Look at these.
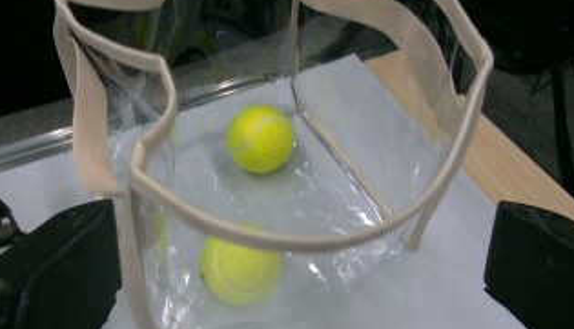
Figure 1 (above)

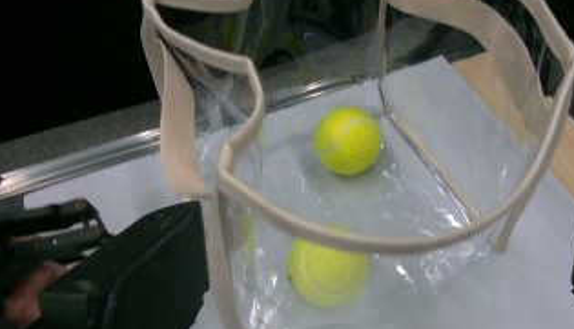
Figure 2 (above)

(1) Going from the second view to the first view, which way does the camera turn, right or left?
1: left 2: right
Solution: 2
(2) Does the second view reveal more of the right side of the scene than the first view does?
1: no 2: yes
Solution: 1
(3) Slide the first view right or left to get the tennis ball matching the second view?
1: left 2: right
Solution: 2
